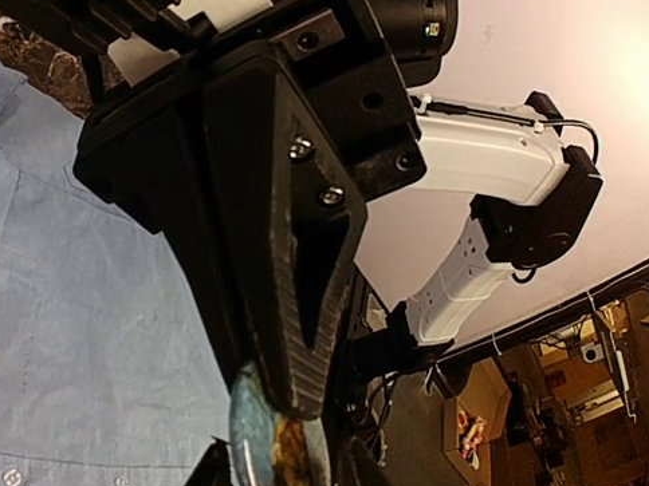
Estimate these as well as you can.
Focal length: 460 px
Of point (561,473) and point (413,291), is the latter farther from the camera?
no
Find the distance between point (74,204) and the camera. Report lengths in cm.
33.9 centimeters
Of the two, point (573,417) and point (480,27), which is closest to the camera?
point (480,27)
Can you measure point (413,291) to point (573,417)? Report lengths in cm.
375.7 centimeters
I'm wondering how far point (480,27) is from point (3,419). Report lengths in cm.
70.7 centimeters
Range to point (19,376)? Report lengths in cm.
24.3 centimeters
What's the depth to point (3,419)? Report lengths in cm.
22.0 centimeters
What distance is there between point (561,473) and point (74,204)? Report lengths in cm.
427.8 centimeters
